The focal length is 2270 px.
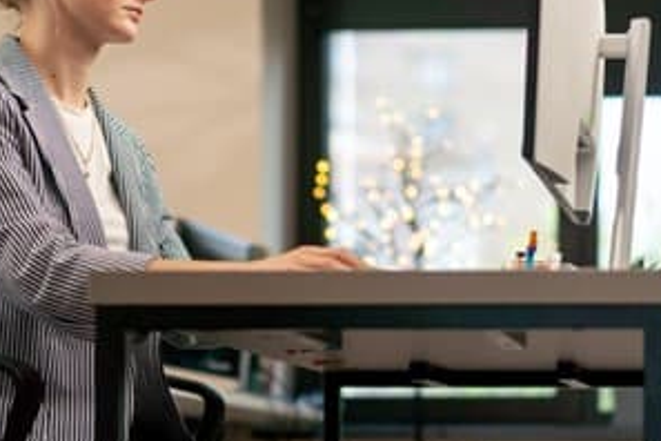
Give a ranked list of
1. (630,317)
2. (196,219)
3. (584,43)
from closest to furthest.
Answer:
(630,317), (584,43), (196,219)

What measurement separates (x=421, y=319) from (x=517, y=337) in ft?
1.00

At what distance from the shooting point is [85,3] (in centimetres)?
287

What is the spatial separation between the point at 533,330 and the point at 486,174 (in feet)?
15.9

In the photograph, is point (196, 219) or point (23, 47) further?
point (196, 219)

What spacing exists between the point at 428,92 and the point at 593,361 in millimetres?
4240

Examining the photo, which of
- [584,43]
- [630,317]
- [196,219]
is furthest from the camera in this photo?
[196,219]

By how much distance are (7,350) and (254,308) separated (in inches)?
24.0

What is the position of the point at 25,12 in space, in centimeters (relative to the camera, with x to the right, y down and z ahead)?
(-39, -27, 293)

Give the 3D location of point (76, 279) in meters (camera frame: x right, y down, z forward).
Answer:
(-0.26, 0.06, 2.34)

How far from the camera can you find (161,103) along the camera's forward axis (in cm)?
650

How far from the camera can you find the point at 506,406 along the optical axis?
6912 mm

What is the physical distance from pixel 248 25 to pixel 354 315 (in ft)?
14.7

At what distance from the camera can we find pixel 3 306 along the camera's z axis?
8.50 ft

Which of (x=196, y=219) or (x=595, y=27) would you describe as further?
(x=196, y=219)

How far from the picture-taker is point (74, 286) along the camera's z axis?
7.69ft

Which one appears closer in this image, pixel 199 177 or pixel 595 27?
pixel 595 27

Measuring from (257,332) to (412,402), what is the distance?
4.59m

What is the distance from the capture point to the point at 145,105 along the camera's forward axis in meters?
6.50

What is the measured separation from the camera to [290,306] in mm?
2065

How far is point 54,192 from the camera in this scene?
271 centimetres

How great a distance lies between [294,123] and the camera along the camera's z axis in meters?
7.03

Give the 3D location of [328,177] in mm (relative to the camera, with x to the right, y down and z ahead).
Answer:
(-7, -133, 6972)
